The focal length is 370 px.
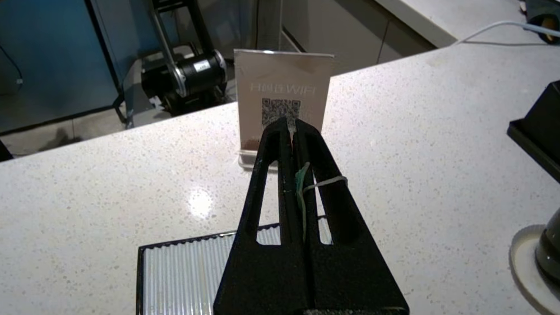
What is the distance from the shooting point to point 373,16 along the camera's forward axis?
92.4 centimetres

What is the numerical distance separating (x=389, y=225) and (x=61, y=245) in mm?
365

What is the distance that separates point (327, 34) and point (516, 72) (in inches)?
25.37

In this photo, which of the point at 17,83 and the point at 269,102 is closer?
the point at 269,102

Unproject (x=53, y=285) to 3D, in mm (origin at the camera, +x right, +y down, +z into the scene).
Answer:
(-229, 130, 357)

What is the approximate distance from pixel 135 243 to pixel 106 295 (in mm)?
60

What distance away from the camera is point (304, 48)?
1.350 meters

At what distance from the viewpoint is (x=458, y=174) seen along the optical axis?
475 mm

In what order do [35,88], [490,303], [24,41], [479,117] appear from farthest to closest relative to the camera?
[35,88]
[24,41]
[479,117]
[490,303]

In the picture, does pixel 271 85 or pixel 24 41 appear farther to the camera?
pixel 24 41

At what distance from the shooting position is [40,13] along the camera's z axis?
1394mm

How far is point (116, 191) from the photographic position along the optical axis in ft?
1.435

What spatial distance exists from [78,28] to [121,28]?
0.611ft

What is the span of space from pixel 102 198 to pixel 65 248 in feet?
0.226

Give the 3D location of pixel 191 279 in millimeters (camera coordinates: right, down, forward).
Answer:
(-53, 73, 216)

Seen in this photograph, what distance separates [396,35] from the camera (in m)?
0.860

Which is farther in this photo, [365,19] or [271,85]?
[365,19]

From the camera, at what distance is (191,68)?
1.220 meters

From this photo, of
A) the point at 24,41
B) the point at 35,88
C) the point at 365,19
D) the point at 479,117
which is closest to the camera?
the point at 479,117

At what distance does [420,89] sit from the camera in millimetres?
582

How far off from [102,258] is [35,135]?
1611 millimetres

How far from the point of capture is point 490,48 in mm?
668

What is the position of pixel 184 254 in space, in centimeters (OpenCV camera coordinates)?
(-6.0, 6.1, 22.7)
